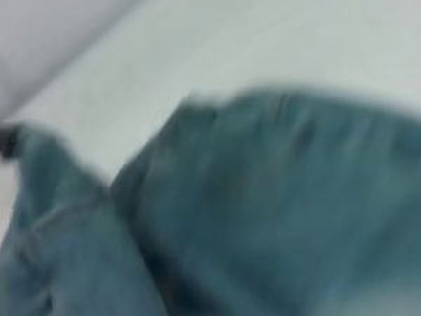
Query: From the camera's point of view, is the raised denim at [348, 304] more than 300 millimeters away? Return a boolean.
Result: true
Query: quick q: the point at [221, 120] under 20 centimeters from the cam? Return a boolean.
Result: false
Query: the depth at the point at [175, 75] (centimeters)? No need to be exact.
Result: approximately 71 centimeters
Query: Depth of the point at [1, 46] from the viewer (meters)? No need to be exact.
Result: approximately 0.87 meters
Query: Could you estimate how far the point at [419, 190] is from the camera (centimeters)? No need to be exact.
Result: approximately 41 centimeters
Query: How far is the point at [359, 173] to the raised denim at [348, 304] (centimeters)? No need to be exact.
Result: approximately 9 centimeters
